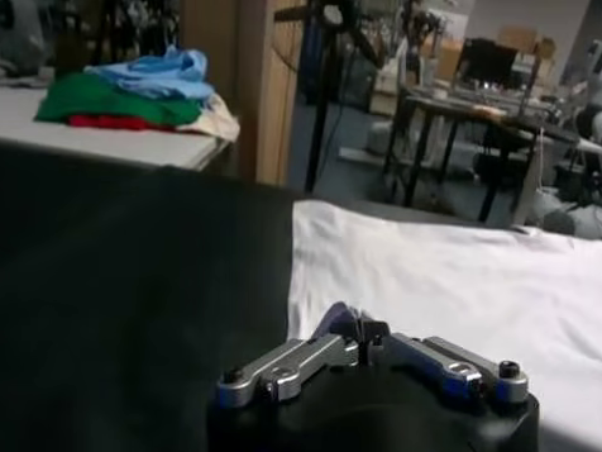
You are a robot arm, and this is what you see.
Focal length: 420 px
The scene depth at the surface at (558, 25) is 5.86 meters.
The scene depth at the surface at (552, 114) is 2.86 meters.
The scene depth at the surface at (385, 100) is 6.03 meters.
The scene depth at the surface at (512, 18) is 5.87 meters.
The scene depth at the surface at (486, 329) is 0.39 meters.
The scene depth at the surface at (558, 66) is 6.15 meters.
The distance between the camera and the surface at (177, 267) comes out to 0.43 meters.
